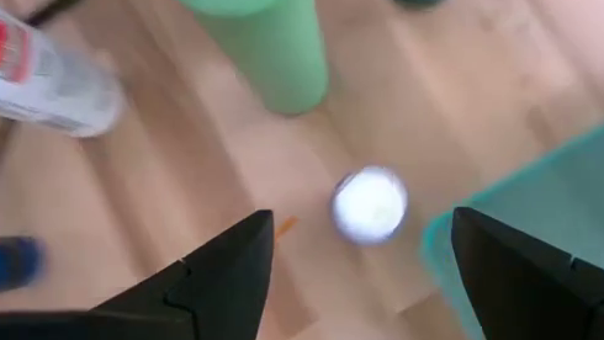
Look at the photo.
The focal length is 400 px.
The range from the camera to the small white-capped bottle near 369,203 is 6.0 inches.
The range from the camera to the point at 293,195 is 10.1 inches.
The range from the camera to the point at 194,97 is 10.7 inches.
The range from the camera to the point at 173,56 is 10.9 inches.
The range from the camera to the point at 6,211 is 11.0 inches.
